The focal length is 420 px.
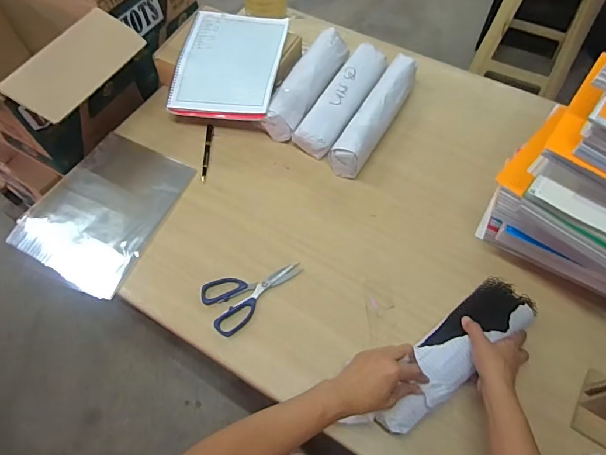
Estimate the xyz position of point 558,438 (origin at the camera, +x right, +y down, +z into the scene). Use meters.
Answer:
(0.399, 0.329, 0.647)

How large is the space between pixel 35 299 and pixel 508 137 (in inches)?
77.43

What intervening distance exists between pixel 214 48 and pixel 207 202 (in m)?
0.391

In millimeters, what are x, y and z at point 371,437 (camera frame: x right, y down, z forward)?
(109, 332, 655)

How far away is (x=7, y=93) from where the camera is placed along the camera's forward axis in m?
0.803

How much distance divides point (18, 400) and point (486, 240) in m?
1.867

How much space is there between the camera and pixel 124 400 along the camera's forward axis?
5.444ft

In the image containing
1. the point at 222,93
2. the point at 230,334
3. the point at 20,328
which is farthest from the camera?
the point at 20,328

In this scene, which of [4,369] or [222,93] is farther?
[4,369]

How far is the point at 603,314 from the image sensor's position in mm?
745

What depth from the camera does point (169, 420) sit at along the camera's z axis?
1.615m

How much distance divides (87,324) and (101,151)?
1.020 meters

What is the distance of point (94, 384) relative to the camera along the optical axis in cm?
168.6

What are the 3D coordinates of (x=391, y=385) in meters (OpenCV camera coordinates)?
(0.117, 0.209, 0.551)

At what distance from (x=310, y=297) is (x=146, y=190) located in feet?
1.415

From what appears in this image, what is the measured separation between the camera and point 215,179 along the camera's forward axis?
902mm

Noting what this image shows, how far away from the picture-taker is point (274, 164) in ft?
3.007

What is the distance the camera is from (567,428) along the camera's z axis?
2.143 feet

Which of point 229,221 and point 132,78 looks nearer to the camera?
point 229,221

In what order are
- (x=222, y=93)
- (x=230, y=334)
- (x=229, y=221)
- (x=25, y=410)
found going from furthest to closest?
(x=25, y=410)
(x=222, y=93)
(x=229, y=221)
(x=230, y=334)

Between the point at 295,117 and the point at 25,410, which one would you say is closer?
the point at 295,117

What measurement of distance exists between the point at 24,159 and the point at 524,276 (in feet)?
4.229

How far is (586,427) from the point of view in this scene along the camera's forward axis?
647 mm
